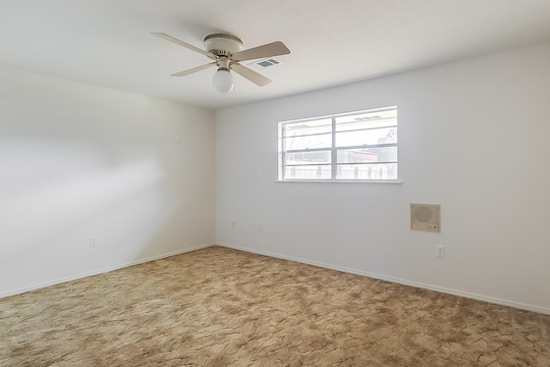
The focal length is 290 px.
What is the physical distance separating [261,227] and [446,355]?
10.3 ft

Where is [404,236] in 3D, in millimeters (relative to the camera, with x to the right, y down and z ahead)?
(1518, 611, 3267)

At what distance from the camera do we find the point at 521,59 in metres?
2.57

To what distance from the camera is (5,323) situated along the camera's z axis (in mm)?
2584

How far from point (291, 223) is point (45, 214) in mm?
3098

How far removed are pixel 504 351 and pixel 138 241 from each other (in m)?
4.39

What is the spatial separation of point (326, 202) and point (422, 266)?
4.61ft

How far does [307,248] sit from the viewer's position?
4.15m

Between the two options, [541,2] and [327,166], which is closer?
[541,2]

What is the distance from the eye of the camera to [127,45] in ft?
8.68

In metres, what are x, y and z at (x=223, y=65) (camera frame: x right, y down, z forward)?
(-0.42, -0.98, 2.41)

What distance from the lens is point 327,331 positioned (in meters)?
2.29

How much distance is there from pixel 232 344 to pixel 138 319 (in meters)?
1.00

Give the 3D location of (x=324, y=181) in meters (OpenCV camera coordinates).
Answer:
(0.70, -0.02, 3.96)

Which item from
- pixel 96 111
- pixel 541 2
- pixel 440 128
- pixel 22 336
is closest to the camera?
pixel 541 2

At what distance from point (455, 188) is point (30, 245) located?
4776 mm

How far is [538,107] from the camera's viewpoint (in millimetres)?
2502

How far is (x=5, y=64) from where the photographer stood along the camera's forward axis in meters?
3.19

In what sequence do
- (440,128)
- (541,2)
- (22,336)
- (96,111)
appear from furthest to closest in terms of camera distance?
1. (96,111)
2. (440,128)
3. (22,336)
4. (541,2)

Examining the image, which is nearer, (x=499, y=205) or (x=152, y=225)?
(x=499, y=205)

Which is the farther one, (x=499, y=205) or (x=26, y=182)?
(x=26, y=182)

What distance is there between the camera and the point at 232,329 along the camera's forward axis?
7.79 ft

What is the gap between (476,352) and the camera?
197 centimetres
